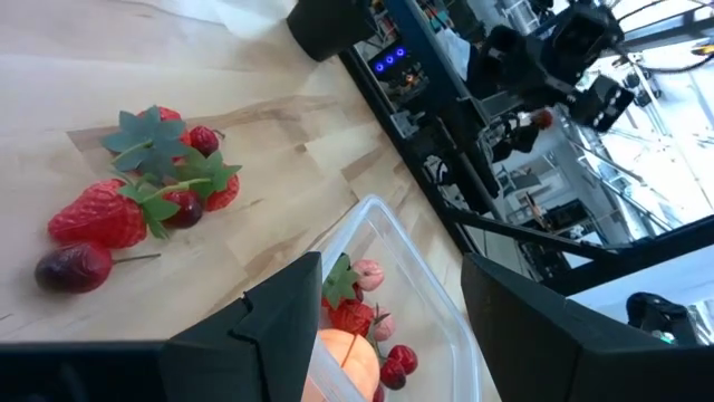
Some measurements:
The spot at x=291, y=182 is how far from the camera? Measure in cm. Somewhere near 33.1 cm.
From where the camera sits, does the spot at x=470, y=264 lie nearer than the spot at x=137, y=335? Answer yes or no. yes
Give me the depth of the spot at x=694, y=352. Measure in cm. 4.0 cm from the camera.
What depth would a depth sensor at the camera report for the spot at x=235, y=208? Measure in cm. Roughly 25.5 cm.
how far is it the spot at x=694, y=352 to the spot at x=235, y=208
Measure in cm. About 24.8 cm apart.
